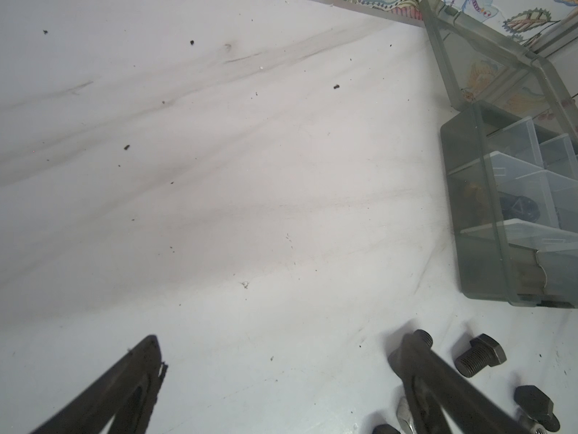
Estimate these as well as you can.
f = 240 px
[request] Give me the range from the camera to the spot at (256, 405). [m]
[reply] Roughly 0.165 m.
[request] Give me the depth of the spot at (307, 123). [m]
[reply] Roughly 0.234 m.
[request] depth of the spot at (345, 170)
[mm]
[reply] Roughly 238 mm.
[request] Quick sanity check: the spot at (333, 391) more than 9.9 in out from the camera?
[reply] No.
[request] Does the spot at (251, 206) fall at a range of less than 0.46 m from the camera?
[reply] Yes.
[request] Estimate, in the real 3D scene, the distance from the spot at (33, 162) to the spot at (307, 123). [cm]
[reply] Roughly 20.7 cm.
